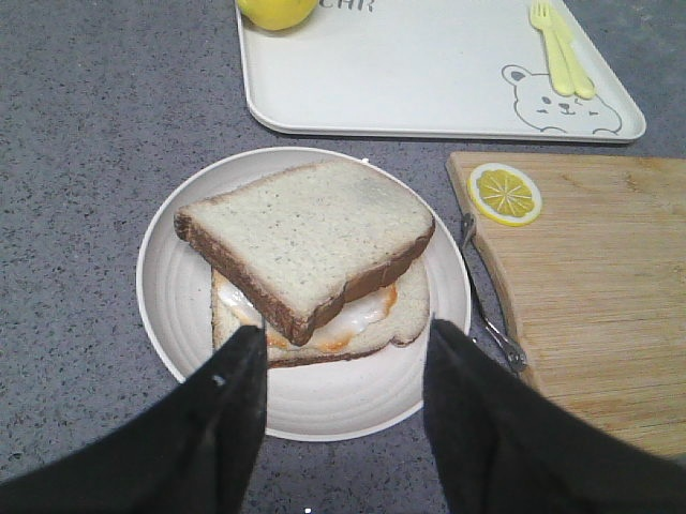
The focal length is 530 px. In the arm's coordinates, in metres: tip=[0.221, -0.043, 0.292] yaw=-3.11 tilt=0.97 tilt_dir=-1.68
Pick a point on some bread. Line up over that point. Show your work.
Bread: pixel (308, 238)
Going straight down, the gripper lands at: (255, 502)
Offset right in the picture ≈ 0.012 m
Offset up in the picture ≈ 0.128 m
Picture right, in the arm's axes = (cos(yaw), sin(yaw)) = (cos(-3.11), sin(-3.11)) = (-1.000, -0.032)
Picture up, in the arm's axes = (-sin(yaw), cos(yaw)) = (0.032, -1.000)
Move = offset right * picture right + offset up * picture up = 0.012 * (-1.000, -0.032) + 0.128 * (0.032, -1.000) = (-0.008, -0.128) m
New position = tip + move = (0.221, -0.043) + (-0.008, -0.128) = (0.213, -0.171) m
Distance to move = sqrt((-0.008)^2 + (-0.128)^2) = 0.128 m
Lined up already (within 0.02 m)? 0.128 >= 0.02, so no
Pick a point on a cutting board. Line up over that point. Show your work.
Cutting board: pixel (590, 278)
Going straight down, the gripper lands at: (255, 502)
Offset right in the picture ≈ 0.218 m
Offset up in the picture ≈ 0.148 m
Picture right, in the arm's axes = (cos(yaw), sin(yaw)) = (cos(-3.11), sin(-3.11)) = (-1.000, -0.032)
Picture up, in the arm's axes = (-sin(yaw), cos(yaw)) = (0.032, -1.000)
Move = offset right * picture right + offset up * picture up = 0.218 * (-1.000, -0.032) + 0.148 * (0.032, -1.000) = (-0.213, -0.155) m
New position = tip + move = (0.221, -0.043) + (-0.213, -0.155) = (0.008, -0.198) m
Distance to move = sqrt((-0.213)^2 + (-0.155)^2) = 0.263 m
Lined up already (within 0.02 m)? 0.263 >= 0.02, so no
